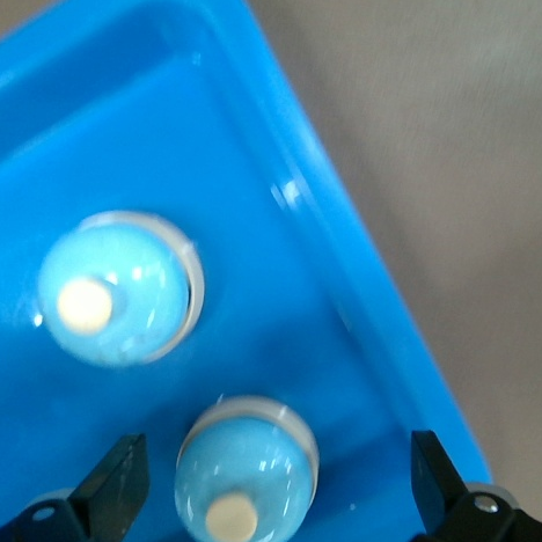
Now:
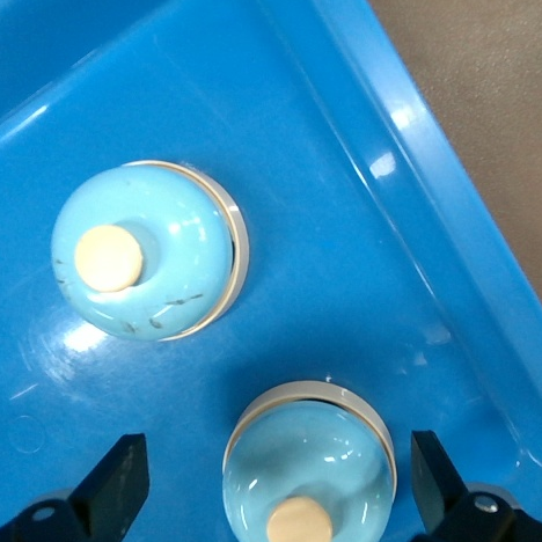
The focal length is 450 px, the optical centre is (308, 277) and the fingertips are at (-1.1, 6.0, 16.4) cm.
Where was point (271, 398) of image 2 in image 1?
[218, 412]
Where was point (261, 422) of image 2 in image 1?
[208, 431]
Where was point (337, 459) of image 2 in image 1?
[267, 463]
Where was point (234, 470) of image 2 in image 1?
[184, 471]
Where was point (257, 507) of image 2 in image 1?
[201, 502]
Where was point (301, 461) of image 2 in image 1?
[237, 465]
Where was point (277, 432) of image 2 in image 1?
[220, 441]
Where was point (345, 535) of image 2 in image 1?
[268, 523]
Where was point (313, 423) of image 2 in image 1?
[249, 434]
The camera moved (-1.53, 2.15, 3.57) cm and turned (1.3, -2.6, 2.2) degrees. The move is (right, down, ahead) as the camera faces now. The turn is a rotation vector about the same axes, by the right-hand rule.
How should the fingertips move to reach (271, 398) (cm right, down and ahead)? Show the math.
In image 1: (218, 412)
Lens distortion: small
Corrected for the turn = (218, 412) rotated by (-1.3, 2.6, -2.2) degrees = (244, 425)
Shift in x = 244 − 271 = -27 px
Pixels from centre = 244 − 308 = -64 px
Depth = (focal length × move right − pixels from centre × move ahead) ÷ shift = (450 × (-1.53) − (-64) × 3.57) ÷ (-27) = (-688.5 − (-228.48)) ÷ (-27) = -460.02 ÷ (-27) = 17.0 cm
Right of the camera = (x − centre x) × depth ÷ focal length = (271 − 308) × 17.0 ÷ 450 = -1.4 cm
Down from the camera = (y − centre y) × depth ÷ focal length = (398 − 277) × 17.0 ÷ 450 = 4.6 cm
From the fingertips = (right, down, depth) − fingertips = (-1.4, 4.6, 17.0) − (-1.1, 6.0, 16.4) = (-0.3, -1.4, 0.6) cm
Between the fingers? maybe
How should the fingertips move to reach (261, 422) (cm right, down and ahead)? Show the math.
In image 1: (208, 431)
Lens distortion: small
Corrected for the turn = (208, 431) rotated by (-1.3, 2.6, -2.2) degrees = (235, 444)
Shift in x = 235 − 261 = -26 px
Pixels from centre = 235 − 308 = -73 px
Depth = (focal length × move right − pixels from centre × move ahead) ÷ shift = (450 × (-1.53) − (-73) × 3.57) ÷ (-26) = (-688.5 − (-260.61)) ÷ (-26) = -427.89 ÷ (-26) = 16.5 cm
Right of the camera = (x − centre x) × depth ÷ focal length = (261 − 308) × 16.5 ÷ 450 = -1.7 cm
Down from the camera = (y − centre y) × depth ÷ focal length = (422 − 277) × 16.5 ÷ 450 = 5.3 cm
From the fingertips = (right, down, depth) − fingertips = (-1.7, 5.3, 16.5) − (-1.1, 6.0, 16.4) = (-0.6, -0.7, 0.1) cm
Between the fingers? yes
